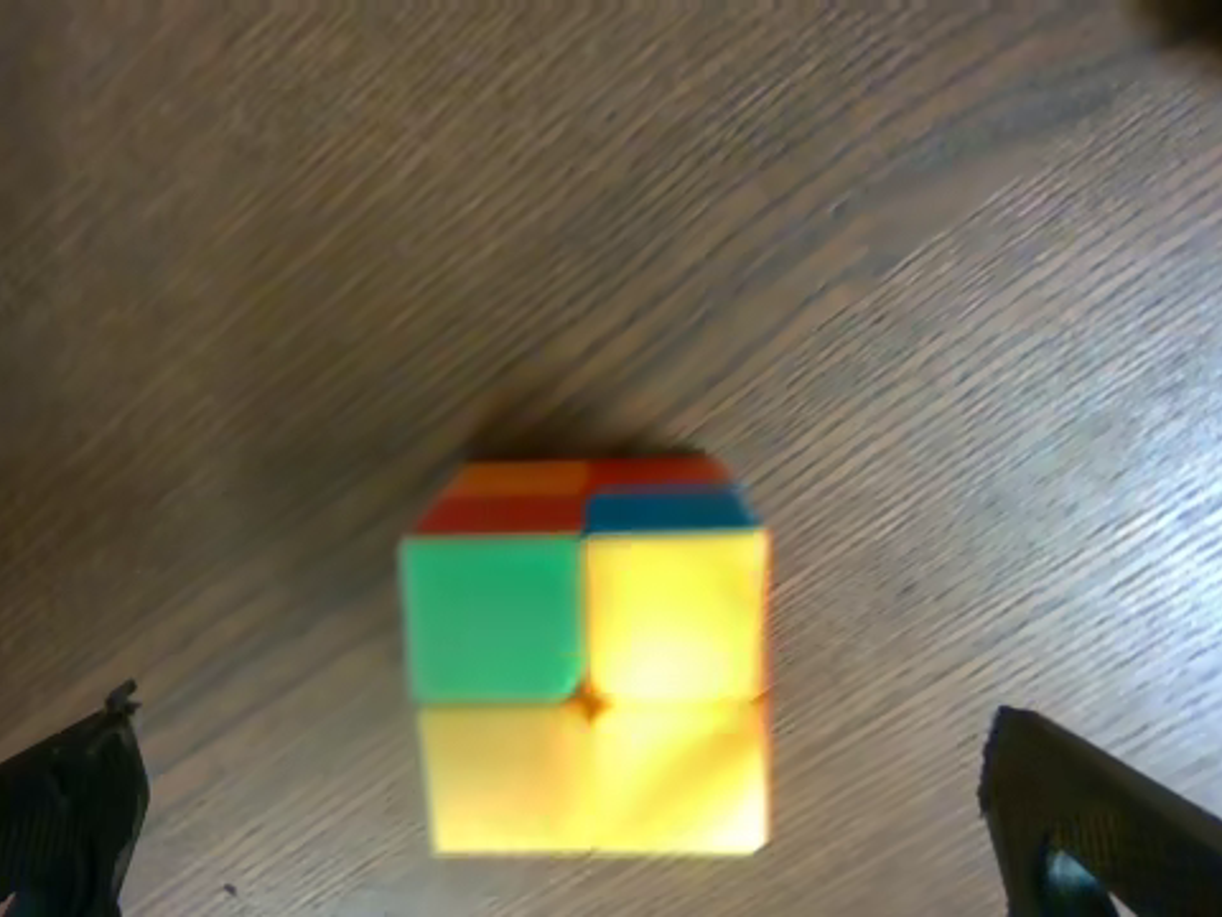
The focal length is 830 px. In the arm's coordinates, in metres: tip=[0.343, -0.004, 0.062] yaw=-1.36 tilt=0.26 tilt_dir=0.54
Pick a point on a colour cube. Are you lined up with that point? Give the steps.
Colour cube: pixel (589, 661)
Going straight down, the gripper lands at: (556, 671)
Offset right in the picture ≈ 0.005 m
Offset up in the picture ≈ 0.002 m
Picture right, in the arm's axes = (cos(yaw), sin(yaw)) = (cos(-1.36), sin(-1.36)) = (0.209, -0.978)
Picture up, in the arm's axes = (-sin(yaw), cos(yaw)) = (0.978, 0.209)
Move = offset right × picture right + offset up × picture up = 0.005 × (0.209, -0.978) + 0.002 × (0.978, 0.209) = (0.003, -0.004) m
New position = tip + move = (0.343, -0.004) + (0.003, -0.004) = (0.346, -0.008) m
Length of the move = √(0.003² + (-0.004)²) = 0.005 m
Lined up (within 0.02 m)? 0.005 < 0.02, so yes
